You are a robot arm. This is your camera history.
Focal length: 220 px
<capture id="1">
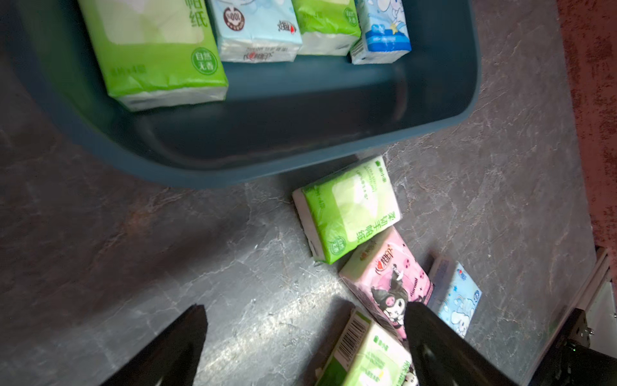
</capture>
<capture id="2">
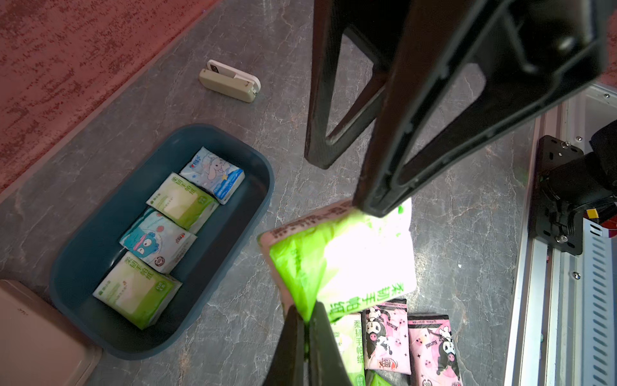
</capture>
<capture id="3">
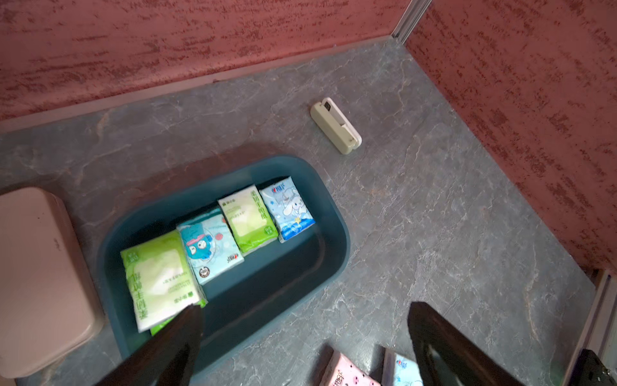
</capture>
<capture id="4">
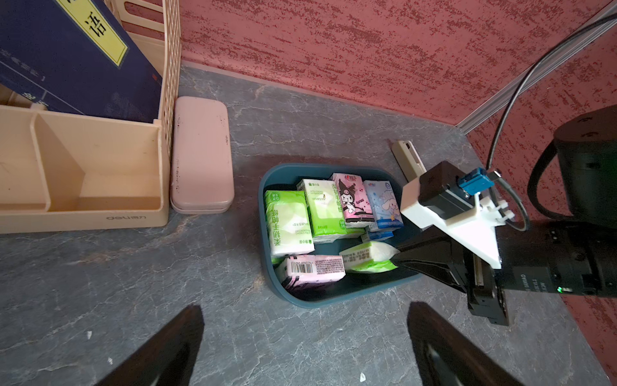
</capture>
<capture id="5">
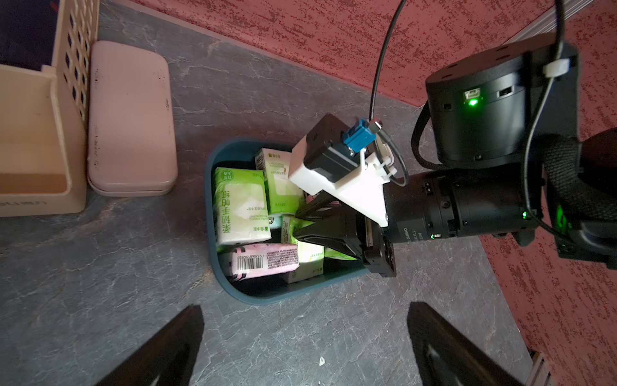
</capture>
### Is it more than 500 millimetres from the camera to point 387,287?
No

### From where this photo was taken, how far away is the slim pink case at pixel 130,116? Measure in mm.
221

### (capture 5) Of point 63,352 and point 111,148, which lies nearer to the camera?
point 63,352

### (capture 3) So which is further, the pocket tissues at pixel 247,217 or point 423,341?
pocket tissues at pixel 247,217

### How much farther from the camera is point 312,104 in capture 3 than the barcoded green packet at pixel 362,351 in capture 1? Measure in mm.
271

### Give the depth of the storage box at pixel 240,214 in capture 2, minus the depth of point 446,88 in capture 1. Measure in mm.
147

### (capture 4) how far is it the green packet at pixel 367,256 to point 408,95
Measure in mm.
514

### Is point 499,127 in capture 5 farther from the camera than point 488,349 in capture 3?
No

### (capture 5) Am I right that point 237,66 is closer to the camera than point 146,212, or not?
No

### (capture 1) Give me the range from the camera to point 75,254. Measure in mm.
110

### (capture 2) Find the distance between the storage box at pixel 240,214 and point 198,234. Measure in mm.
62

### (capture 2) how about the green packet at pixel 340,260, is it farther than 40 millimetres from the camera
Yes

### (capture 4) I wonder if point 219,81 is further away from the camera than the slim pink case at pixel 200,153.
Yes

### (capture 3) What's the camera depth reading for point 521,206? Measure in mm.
490

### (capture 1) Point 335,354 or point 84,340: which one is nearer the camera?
point 84,340

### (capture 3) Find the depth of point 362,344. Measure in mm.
295

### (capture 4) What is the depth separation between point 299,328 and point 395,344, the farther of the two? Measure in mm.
40

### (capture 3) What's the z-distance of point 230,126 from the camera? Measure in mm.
357

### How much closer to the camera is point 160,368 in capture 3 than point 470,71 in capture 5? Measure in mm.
62

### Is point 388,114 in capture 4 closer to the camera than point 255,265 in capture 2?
No

